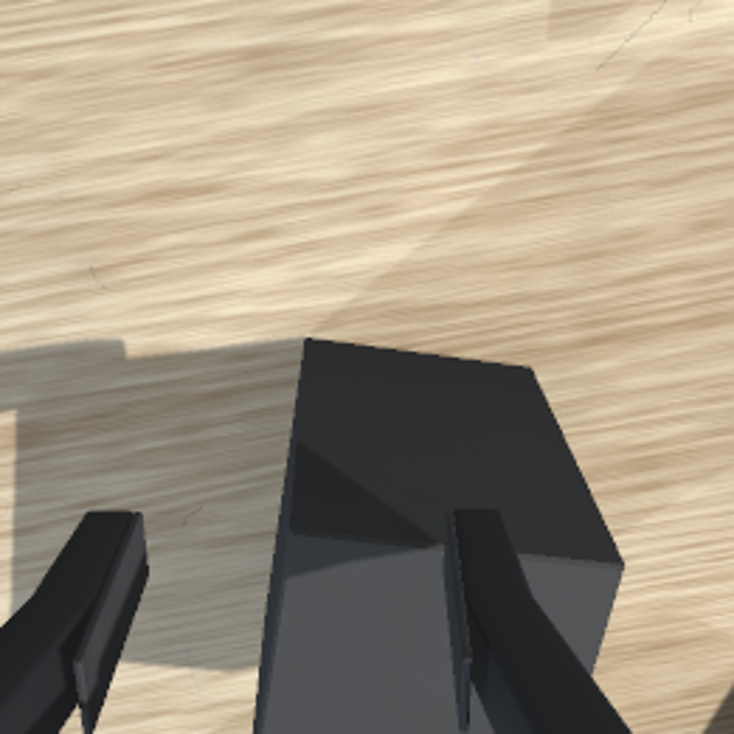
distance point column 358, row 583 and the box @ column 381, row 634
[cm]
Approximately 1.2 centimetres.
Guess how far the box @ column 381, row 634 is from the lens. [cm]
17.5 centimetres.
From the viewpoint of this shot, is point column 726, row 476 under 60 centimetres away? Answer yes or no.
yes
